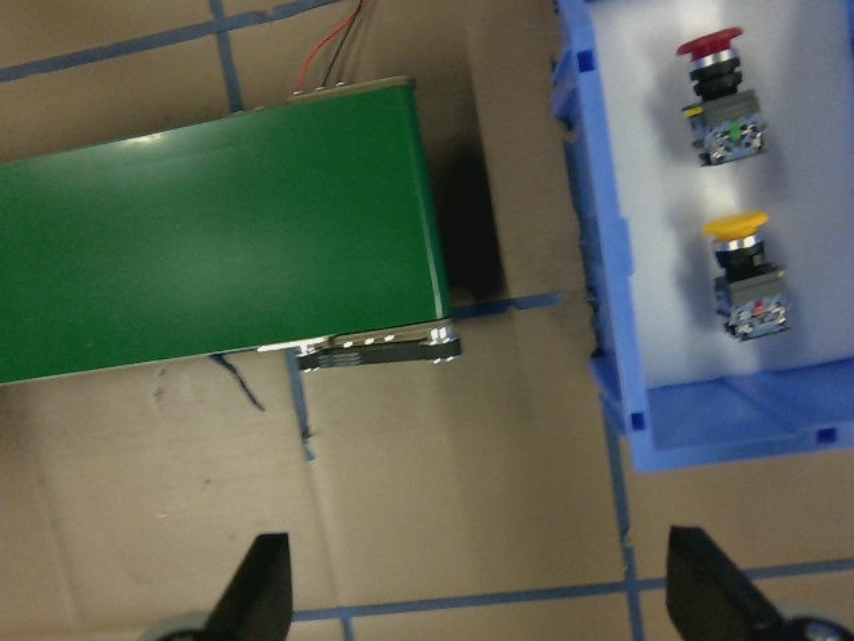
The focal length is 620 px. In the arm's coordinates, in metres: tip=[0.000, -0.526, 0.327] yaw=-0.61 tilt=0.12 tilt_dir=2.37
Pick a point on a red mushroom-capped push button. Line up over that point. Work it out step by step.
Red mushroom-capped push button: at (713, 43)
Where the gripper would land: (495, 356)
Error right in the picture ≈ 0.133 m
Error up in the picture ≈ 0.200 m
Picture right, in the arm's axes = (cos(yaw), sin(yaw)) = (cos(-0.61), sin(-0.61)) = (0.820, -0.573)
Picture up, in the arm's axes = (-sin(yaw), cos(yaw)) = (0.573, 0.820)
Move = error right · picture right + error up · picture up = 0.133 · (0.820, -0.573) + 0.200 · (0.573, 0.820) = (0.224, 0.088) m
Goal = tip + move = (0.000, -0.526) + (0.224, 0.088) = (0.224, -0.438) m
Length of the move = √(0.224² + 0.088²) = 0.241 m
Lined up before the move (within 0.02 m)? 0.241 ≥ 0.02, so no
